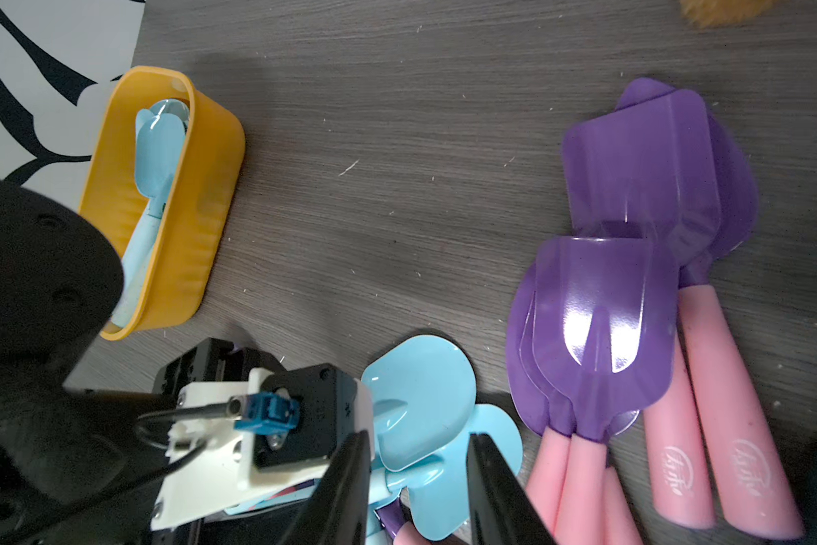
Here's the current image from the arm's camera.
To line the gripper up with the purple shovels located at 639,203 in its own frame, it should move 12 cm to the right and 3 cm up.
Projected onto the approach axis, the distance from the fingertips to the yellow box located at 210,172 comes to 25 cm.
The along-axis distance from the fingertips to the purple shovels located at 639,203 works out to 11 cm.
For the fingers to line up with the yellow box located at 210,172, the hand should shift 20 cm to the left.
